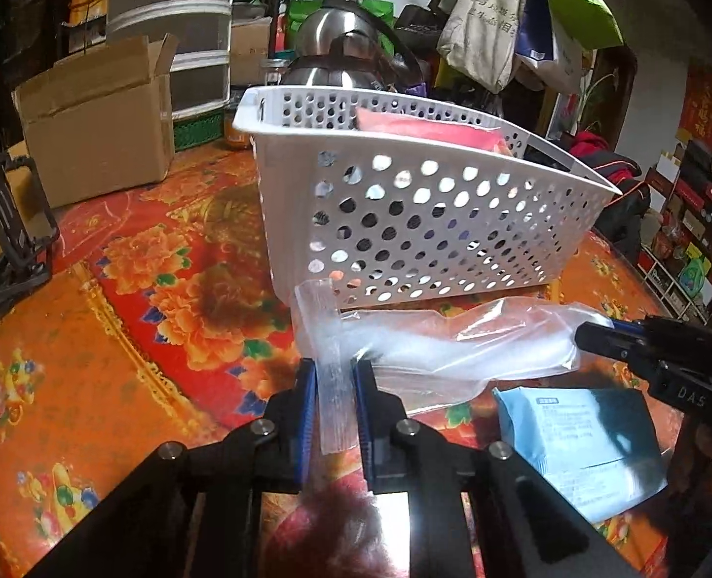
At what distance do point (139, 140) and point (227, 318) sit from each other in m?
0.281

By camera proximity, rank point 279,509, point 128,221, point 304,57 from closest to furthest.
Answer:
point 279,509 < point 128,221 < point 304,57

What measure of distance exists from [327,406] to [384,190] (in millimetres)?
98

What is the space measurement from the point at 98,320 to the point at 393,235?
21.4cm

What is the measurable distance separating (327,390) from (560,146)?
240.3cm

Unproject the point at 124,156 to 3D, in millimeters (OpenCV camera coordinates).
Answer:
(-287, -169, 272)

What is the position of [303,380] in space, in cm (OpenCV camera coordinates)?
(-1.8, 3.3, 10.3)

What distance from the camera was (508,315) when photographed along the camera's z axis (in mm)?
177

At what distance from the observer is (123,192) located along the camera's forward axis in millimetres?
300

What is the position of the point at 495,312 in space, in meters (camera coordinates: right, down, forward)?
(0.089, 0.015, 0.179)

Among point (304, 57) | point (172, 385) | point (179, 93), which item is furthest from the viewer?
point (179, 93)

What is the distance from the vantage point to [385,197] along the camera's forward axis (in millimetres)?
134

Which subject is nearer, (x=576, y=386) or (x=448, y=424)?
(x=448, y=424)

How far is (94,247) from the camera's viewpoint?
21.8 cm

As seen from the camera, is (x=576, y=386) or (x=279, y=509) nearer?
(x=279, y=509)

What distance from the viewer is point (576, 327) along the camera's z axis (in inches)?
6.45

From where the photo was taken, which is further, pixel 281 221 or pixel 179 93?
pixel 179 93

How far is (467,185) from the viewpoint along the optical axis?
0.137 meters

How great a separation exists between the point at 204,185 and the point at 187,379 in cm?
26.6

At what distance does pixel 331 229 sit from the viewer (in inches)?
5.62

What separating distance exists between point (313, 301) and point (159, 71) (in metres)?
0.364

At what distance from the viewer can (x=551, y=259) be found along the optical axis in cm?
22.0

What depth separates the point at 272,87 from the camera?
237 millimetres
